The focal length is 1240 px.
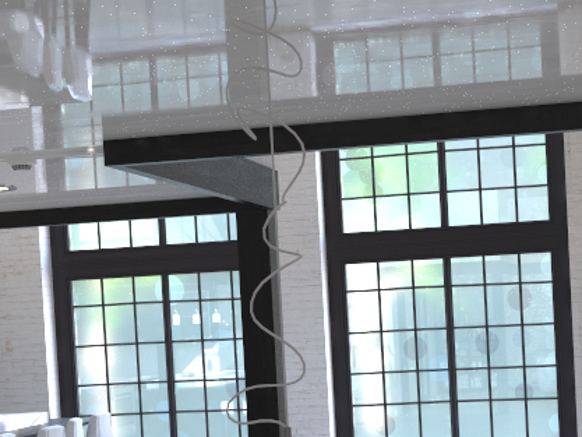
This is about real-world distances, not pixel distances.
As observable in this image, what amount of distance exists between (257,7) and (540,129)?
1552 millimetres

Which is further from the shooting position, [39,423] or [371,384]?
[371,384]

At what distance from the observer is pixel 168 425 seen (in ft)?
43.2

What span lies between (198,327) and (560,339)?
3790 millimetres

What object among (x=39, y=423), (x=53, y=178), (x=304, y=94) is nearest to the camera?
(x=304, y=94)

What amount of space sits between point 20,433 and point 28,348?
350cm

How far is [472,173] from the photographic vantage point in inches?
493

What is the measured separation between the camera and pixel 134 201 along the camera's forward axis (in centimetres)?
623

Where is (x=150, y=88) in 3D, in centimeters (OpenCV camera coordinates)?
(-36, -33, 331)

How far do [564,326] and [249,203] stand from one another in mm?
7160

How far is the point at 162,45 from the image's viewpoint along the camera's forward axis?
9.22 feet

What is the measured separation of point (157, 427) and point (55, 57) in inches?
419

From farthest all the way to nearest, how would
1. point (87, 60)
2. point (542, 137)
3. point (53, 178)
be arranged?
point (542, 137) > point (53, 178) > point (87, 60)

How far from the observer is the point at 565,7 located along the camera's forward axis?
2601mm

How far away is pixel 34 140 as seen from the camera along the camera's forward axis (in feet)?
13.5

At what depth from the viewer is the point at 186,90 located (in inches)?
132

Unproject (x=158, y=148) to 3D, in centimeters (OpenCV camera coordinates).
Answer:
(-43, -22, 412)

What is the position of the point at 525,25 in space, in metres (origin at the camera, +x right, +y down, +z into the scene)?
(0.52, -0.42, 2.75)

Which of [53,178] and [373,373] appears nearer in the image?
[53,178]

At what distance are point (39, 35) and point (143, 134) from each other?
4.63 feet

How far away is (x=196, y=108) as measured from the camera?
11.9ft

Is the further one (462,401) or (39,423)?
(462,401)

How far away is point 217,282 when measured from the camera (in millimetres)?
13116
